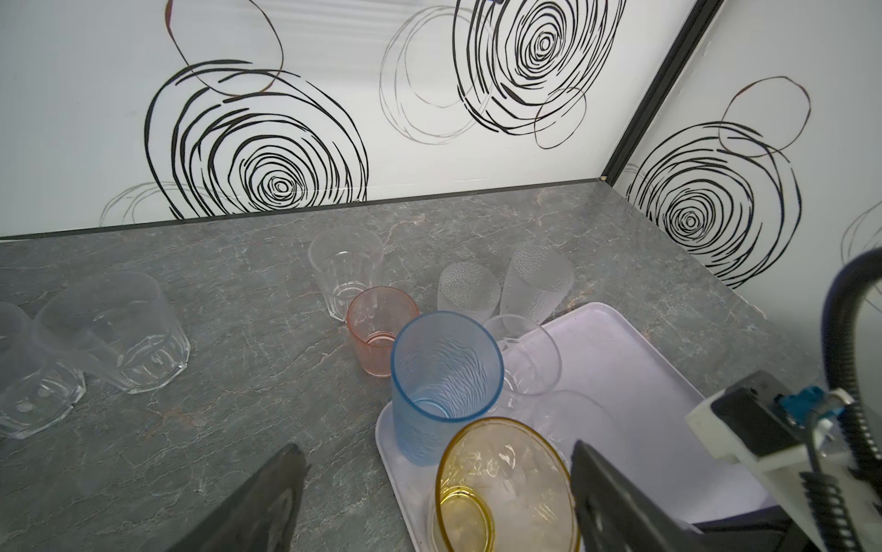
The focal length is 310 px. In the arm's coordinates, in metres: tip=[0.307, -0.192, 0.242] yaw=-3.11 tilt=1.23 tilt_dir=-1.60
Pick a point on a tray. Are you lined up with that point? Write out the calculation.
Tray: at (617, 369)
Spot straight below the gripper: (393, 548)
Gap right in the image: about 0.280 m
Gap up in the image: about 0.172 m
Image right, in the arm's axes = (cos(yaw), sin(yaw)) = (cos(-3.11), sin(-3.11)) = (-1.000, -0.032)
Image up, in the arm's axes = (-sin(yaw), cos(yaw)) = (0.032, -1.000)
Move = gap right * image right + gap up * image up = 0.280 * (-1.000, -0.032) + 0.172 * (0.032, -1.000) = (-0.274, -0.181) m
Goal = tip + move = (0.307, -0.192) + (-0.274, -0.181) = (0.033, -0.373) m
Distance to move = sqrt((-0.274)^2 + (-0.181)^2) = 0.328 m
Lined up (within 0.02 m)? 0.328 >= 0.02, so no
